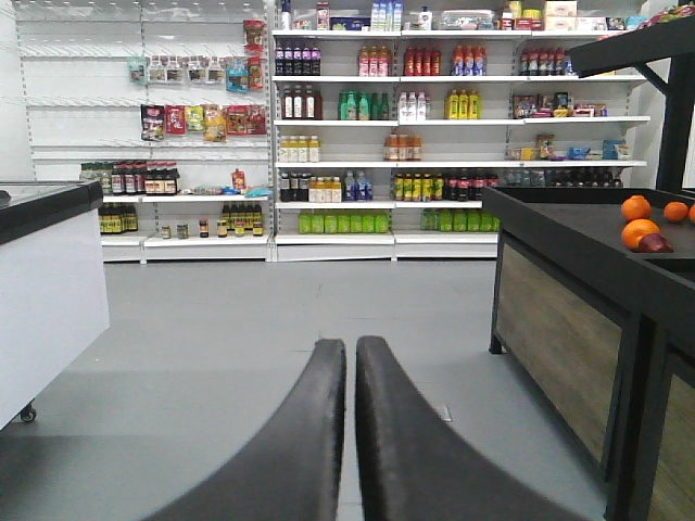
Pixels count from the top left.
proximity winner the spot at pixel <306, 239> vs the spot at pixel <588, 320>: spot at pixel <588, 320>
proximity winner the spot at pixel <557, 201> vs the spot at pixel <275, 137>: spot at pixel <557, 201>
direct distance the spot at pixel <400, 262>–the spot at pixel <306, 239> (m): 0.7
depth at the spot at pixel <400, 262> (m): 3.9
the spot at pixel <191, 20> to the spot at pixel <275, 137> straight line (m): 1.0
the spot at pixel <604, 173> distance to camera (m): 4.0
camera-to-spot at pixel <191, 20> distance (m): 3.9
